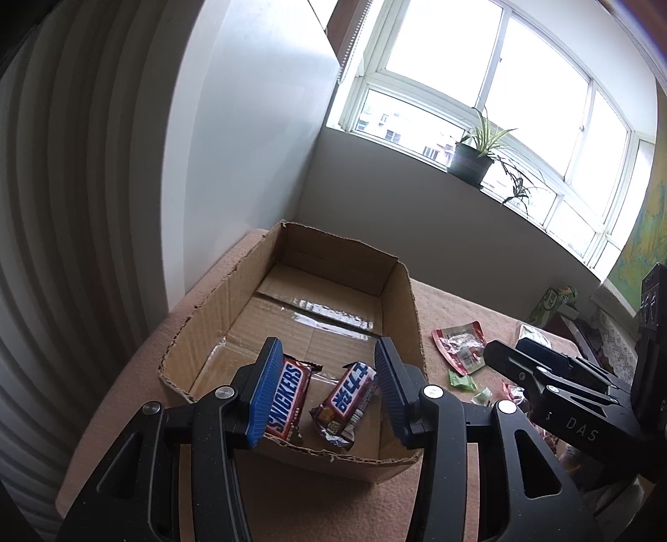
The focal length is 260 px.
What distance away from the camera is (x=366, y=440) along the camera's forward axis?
173 millimetres

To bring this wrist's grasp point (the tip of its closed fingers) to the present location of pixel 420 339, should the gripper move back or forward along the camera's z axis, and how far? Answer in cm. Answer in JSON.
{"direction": "forward", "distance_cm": 7.3}

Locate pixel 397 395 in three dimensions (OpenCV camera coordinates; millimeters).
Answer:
(22, 38, 74)

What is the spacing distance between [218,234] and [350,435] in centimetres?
27.6

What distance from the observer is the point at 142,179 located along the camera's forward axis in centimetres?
14.4

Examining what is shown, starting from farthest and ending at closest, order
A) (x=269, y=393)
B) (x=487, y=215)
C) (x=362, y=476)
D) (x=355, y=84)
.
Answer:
1. (x=355, y=84)
2. (x=487, y=215)
3. (x=362, y=476)
4. (x=269, y=393)

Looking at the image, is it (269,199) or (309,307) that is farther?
(269,199)

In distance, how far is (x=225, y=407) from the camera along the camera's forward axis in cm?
7.0

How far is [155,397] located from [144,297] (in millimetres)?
112

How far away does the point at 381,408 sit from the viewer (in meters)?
0.20

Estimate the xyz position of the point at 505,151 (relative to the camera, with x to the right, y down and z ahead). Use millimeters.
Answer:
(1121, -799, 1194)

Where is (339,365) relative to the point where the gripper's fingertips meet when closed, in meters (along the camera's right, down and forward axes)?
(0.011, 0.049, 0.103)

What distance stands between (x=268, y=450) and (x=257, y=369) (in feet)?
0.21

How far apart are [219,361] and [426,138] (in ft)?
5.18

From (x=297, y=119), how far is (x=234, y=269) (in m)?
0.38

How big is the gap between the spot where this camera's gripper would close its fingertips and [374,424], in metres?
0.11

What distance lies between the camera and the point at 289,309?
0.905 feet

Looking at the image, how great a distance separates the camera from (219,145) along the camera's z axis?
0.22 meters

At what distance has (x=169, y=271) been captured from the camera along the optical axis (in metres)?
0.20

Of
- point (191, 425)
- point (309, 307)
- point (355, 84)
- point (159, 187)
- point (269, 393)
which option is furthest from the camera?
point (355, 84)

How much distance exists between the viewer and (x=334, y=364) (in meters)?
0.23

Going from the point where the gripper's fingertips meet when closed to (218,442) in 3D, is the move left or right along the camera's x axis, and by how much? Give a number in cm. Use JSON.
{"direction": "left", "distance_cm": 3.0}

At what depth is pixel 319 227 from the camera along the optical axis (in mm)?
849

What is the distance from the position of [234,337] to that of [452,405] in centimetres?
20.0

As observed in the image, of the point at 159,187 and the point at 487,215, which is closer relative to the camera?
the point at 159,187

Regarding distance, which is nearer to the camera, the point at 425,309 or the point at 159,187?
the point at 159,187

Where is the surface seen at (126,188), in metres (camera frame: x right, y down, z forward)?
(-0.163, -0.071, 0.149)
